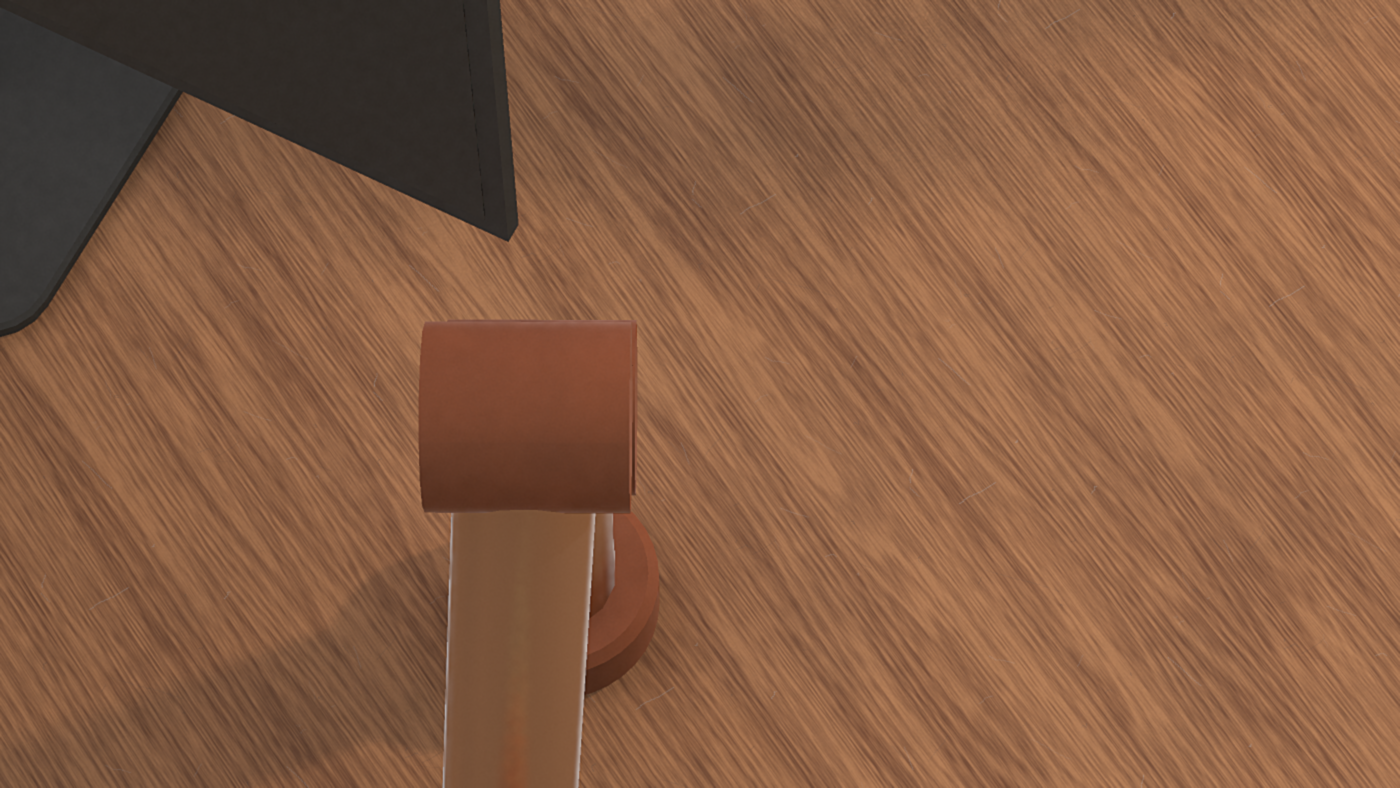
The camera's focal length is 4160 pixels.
Q1. Find the depth of the spot at pixel (921, 680). I need it in feet.
A1. around 5 feet

Q2. Find the depth of the spot at pixel (140, 515). I need it in feet.
A2. around 5 feet

Q3. Find the depth of the spot at pixel (343, 80). I need it in feet.
A3. around 5 feet

Q4. Find the depth of the spot at pixel (83, 77). I need it in feet.
A4. around 5 feet

Q5. Find the depth of the spot at pixel (190, 75). I need it in feet.
A5. around 5 feet

Q6. Find the depth of the spot at pixel (929, 218). I need it in feet.
A6. around 5 feet

Q7. From the camera, how far is the spot at pixel (253, 77), in feet?
A7. around 5 feet

